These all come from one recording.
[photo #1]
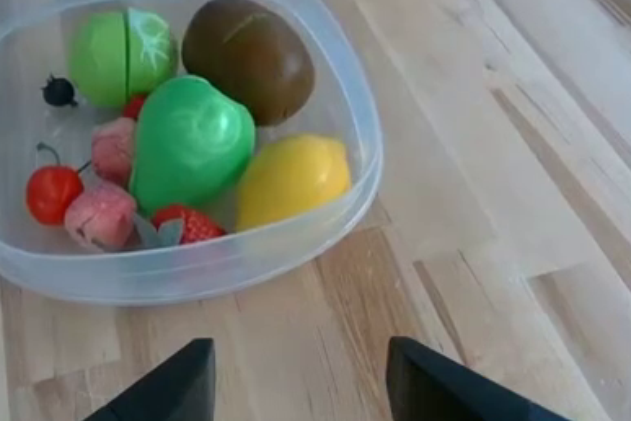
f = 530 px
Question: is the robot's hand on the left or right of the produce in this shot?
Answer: right

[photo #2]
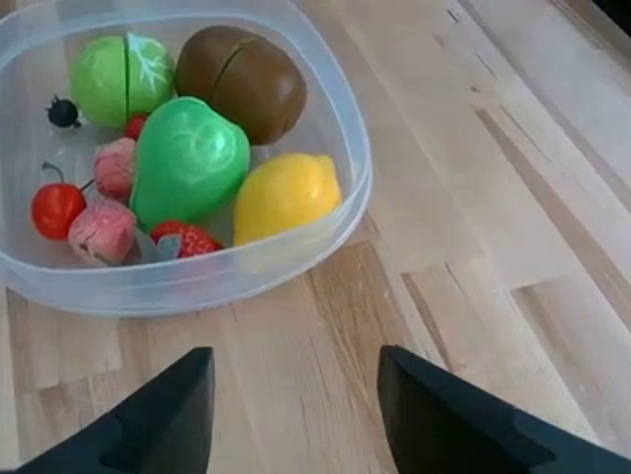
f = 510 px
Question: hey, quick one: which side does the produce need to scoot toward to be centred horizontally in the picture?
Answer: right

